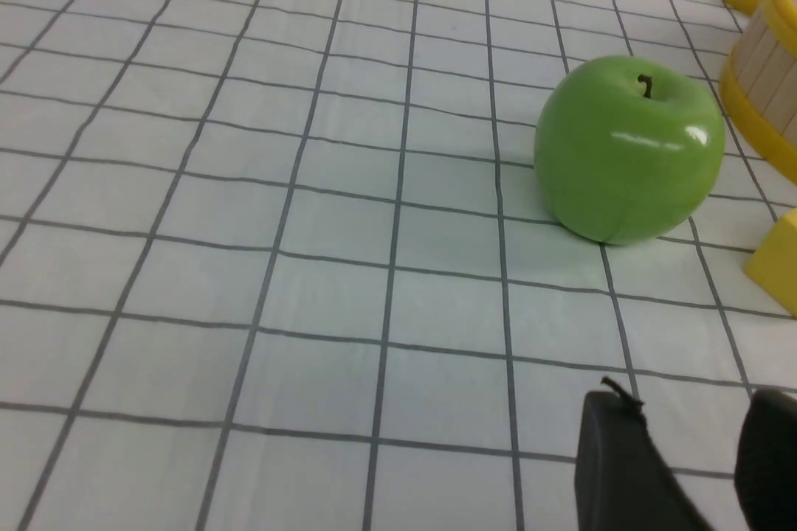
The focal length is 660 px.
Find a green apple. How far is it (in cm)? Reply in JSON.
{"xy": [629, 127], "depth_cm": 26.2}
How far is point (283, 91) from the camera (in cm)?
35.0
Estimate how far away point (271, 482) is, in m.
0.21
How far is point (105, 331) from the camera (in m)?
0.24
